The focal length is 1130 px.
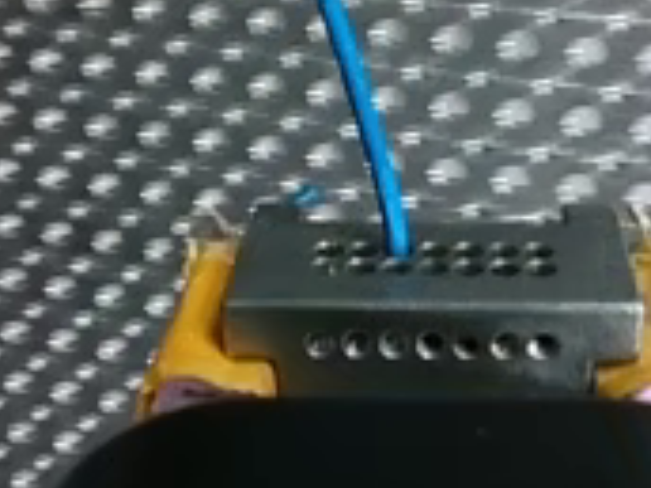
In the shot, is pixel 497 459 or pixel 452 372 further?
pixel 452 372

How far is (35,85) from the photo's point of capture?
395 mm

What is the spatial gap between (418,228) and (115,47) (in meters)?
0.268

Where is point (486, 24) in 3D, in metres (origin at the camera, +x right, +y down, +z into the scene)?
(0.047, -0.064, 0.325)

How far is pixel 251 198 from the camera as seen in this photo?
14.63 inches

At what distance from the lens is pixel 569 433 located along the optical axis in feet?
0.278

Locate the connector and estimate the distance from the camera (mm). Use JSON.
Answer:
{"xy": [425, 285], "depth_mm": 118}

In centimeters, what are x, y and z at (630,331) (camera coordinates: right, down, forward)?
(3.1, 0.9, 11.4)

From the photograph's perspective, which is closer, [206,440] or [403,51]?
[206,440]

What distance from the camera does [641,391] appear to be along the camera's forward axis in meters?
0.113

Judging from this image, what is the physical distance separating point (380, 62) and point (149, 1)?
0.080 metres

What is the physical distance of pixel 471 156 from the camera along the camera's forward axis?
0.338 meters

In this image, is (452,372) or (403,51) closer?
(452,372)

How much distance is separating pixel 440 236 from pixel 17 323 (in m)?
0.325

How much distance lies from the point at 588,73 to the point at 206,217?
136mm

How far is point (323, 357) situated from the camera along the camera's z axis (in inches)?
4.70

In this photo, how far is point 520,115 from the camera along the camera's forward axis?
1.079 feet

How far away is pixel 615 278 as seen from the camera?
0.117 meters
